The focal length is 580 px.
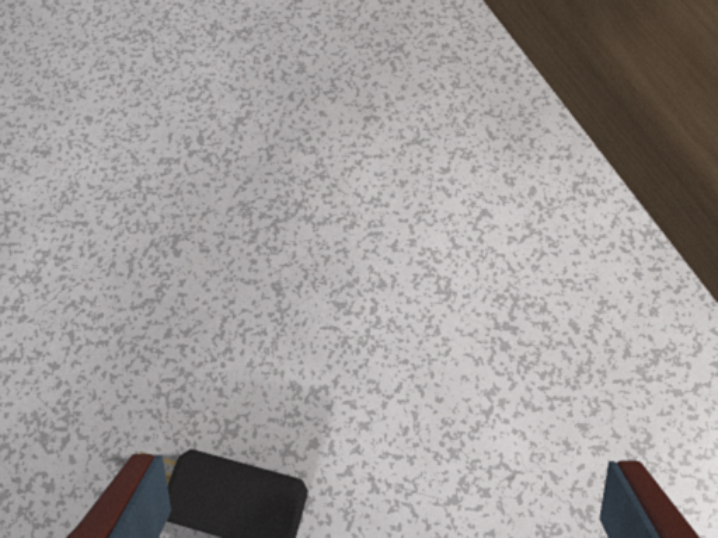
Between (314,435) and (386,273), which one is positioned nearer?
(314,435)

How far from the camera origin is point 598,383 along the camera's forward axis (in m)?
0.24

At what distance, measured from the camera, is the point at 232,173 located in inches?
11.21

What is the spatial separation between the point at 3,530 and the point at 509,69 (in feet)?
1.02

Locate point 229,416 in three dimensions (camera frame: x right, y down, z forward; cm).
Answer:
(-5.3, 6.1, 23.7)

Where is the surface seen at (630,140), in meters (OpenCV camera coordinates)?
(0.237, -0.112, 0.505)

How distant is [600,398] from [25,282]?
25.7cm

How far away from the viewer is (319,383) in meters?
0.24

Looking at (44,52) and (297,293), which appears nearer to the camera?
(297,293)

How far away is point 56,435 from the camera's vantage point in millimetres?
237

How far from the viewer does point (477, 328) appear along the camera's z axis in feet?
0.81

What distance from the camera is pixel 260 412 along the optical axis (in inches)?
9.34

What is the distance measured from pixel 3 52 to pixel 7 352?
0.586 ft

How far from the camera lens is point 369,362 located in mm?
244

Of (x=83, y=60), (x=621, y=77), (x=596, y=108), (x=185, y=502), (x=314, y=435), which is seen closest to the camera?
(x=185, y=502)

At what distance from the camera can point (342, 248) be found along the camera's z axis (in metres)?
0.27

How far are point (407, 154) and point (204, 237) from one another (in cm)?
10.6
